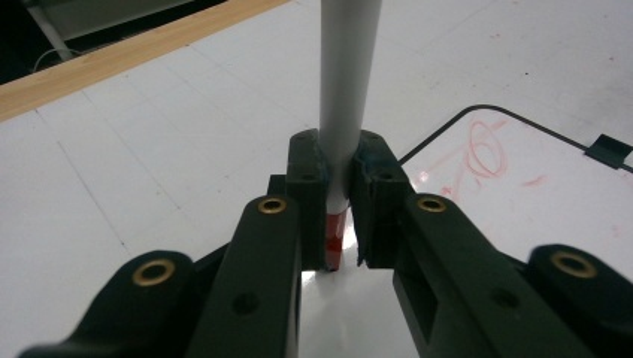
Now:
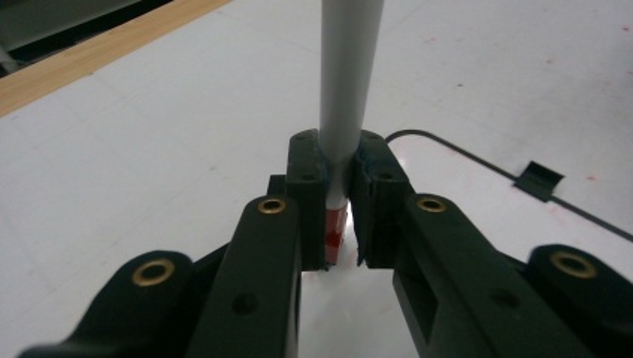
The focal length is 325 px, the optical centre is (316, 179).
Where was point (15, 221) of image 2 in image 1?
[138, 154]
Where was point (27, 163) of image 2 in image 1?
[141, 111]
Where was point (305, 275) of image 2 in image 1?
hidden
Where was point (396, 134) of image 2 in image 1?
[470, 109]
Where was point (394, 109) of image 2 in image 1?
[467, 89]
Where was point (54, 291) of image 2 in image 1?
[179, 209]
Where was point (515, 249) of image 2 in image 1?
[590, 204]
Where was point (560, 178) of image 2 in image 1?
[631, 149]
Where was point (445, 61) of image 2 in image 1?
[511, 54]
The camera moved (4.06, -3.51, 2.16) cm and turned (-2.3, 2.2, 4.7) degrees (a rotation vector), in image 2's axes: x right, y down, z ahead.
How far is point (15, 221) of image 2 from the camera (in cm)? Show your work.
Match in image 1: (138, 154)
Lens distortion: small
With the camera's turn undone = (138, 154) rotated by (2.3, -2.2, -4.7) degrees = (119, 156)
Parallax in x = 119 - 15 = 104 px
Pixels from centre = 119 - 316 = -197 px
Depth = (focal length * move right - pixels from centre * move ahead) / parallax = (325 * 4.06 - (-197) * 2.16) / 104 = (1319.5 - (-425.52)) / 104 = 1745.02 / 104 = 16.8 cm
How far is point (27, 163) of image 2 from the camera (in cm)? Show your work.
Match in image 1: (141, 111)
Lens distortion: small
With the camera's turn undone = (141, 111) rotated by (2.3, -2.2, -4.7) degrees = (117, 111)
Parallax in x = 117 - 27 = 90 px
Pixels from centre = 117 - 316 = -199 px
Depth = (focal length * move right - pixels from centre * move ahead) / parallax = (325 * 4.06 - (-199) * 2.16) / 90 = (1319.5 - (-429.84)) / 90 = 1749.34 / 90 = 19.4 cm
